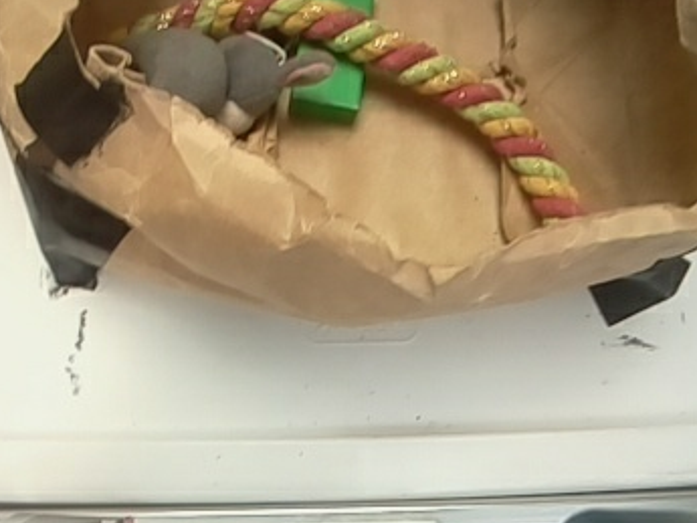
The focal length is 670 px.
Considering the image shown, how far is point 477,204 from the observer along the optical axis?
301 mm

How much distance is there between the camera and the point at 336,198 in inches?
11.70

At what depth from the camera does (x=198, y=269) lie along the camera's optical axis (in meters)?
0.197

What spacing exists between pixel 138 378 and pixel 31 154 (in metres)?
0.125

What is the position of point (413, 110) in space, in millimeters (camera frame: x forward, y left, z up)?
(306, -28, 66)

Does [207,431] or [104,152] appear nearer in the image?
[104,152]

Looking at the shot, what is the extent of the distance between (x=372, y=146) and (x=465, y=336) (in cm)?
9.2

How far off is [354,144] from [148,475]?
171 mm

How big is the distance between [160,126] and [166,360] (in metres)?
0.137

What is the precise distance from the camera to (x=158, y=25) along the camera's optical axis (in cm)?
28.3

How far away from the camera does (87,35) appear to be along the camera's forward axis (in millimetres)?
301

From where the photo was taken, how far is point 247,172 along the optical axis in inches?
6.88

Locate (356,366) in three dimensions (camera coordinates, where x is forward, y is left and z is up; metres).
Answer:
(0.288, -0.004, -0.045)

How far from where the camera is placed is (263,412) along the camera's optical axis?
0.282 metres

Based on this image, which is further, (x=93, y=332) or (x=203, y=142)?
(x=93, y=332)

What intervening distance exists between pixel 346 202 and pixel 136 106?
135 mm

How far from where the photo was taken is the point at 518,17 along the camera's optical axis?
311 mm

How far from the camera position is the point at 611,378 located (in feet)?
0.965

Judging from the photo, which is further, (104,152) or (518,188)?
(518,188)

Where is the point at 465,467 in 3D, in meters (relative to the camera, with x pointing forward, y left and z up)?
(0.283, -0.051, -0.087)
